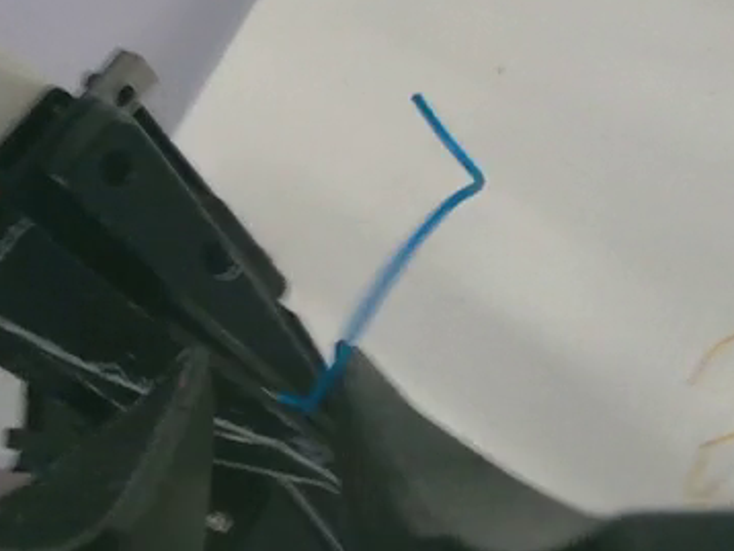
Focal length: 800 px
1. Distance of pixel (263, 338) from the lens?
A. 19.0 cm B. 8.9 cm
A.
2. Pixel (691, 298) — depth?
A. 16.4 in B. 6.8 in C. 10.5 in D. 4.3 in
A.
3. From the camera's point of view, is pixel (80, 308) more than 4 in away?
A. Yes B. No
A.
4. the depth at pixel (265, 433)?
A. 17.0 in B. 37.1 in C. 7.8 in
C.
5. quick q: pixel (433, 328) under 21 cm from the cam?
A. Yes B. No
B.
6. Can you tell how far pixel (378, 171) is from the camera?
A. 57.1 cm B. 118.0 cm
A.
